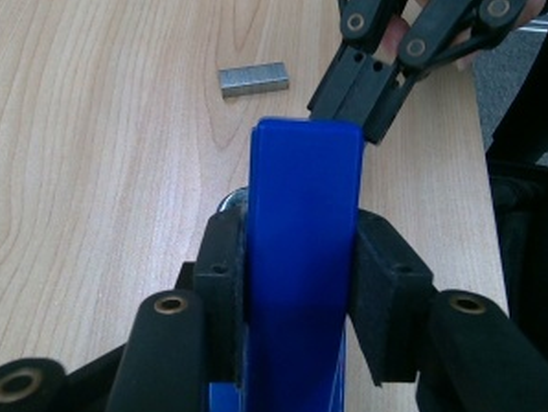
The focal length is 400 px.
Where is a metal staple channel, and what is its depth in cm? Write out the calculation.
Position in the image: (262, 78)
Endpoints: (221, 84), (287, 75)
Span in pixels = √((287 − 221)² + (84 − 75)²) = 67 px
Actual span ≈ 3.5 cm
Depth = focal length × actual span ÷ span in pixels = 400 × 3.5 ÷ 67 = 20.9 cm
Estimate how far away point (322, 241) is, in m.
0.077
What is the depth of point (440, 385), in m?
0.063
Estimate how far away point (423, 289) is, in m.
0.066
